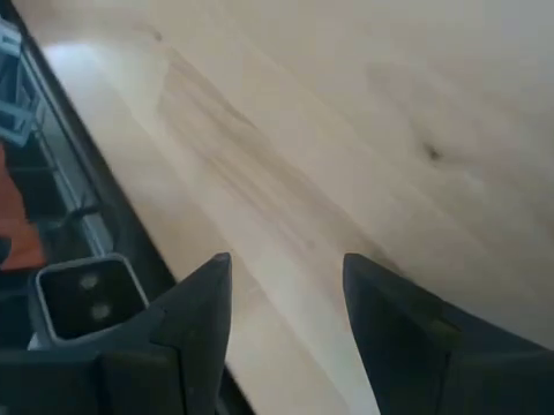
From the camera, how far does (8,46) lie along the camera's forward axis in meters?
0.359

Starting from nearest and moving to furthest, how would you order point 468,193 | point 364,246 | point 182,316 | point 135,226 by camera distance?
1. point 182,316
2. point 468,193
3. point 364,246
4. point 135,226

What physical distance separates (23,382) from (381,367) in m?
0.074

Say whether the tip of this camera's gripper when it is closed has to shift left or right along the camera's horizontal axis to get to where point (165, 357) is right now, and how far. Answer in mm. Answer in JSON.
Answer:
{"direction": "left", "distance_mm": 19}

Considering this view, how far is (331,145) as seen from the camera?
0.384 feet

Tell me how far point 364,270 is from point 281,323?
0.177ft

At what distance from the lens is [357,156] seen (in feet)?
0.364

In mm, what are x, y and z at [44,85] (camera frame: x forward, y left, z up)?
(307, 198, 104)

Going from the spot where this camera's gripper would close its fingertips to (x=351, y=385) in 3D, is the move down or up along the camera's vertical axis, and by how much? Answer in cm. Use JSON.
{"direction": "down", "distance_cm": 3.7}

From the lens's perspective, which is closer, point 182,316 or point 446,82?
point 182,316

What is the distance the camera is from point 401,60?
0.100 metres

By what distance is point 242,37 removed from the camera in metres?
0.143

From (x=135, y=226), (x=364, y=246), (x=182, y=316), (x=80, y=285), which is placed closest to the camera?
(x=182, y=316)

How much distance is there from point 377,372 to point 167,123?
149mm

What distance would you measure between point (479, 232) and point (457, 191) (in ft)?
0.035

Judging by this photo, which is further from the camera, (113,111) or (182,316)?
(113,111)

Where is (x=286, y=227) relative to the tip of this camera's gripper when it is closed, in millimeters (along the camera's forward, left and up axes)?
(23, 1, 11)

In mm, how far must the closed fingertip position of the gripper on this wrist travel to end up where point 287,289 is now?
27

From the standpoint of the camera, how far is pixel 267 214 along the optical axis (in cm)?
13.9

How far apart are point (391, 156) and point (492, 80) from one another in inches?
1.12

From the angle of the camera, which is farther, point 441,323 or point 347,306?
point 347,306

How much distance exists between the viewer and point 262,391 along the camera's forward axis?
14.7 cm

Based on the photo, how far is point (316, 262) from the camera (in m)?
0.124

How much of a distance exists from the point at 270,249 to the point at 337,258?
0.098ft

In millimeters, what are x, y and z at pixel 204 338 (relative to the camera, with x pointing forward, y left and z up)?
(70, 14, -25)

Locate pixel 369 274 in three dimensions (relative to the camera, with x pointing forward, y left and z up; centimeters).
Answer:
(9.1, -2.2, -1.6)

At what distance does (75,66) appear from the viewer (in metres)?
0.276
